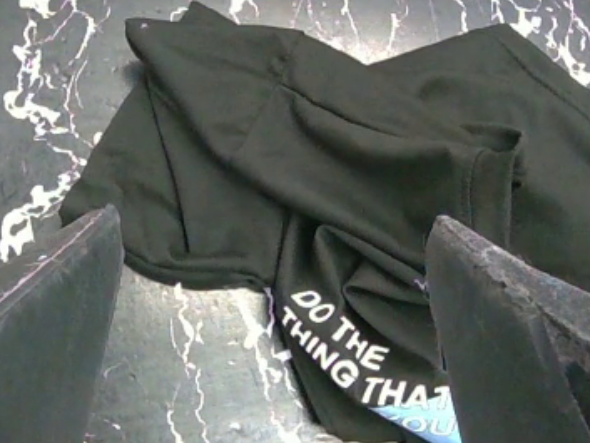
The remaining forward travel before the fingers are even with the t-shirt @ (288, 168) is 5.1 inches.
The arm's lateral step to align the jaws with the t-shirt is 0.2 inches right.
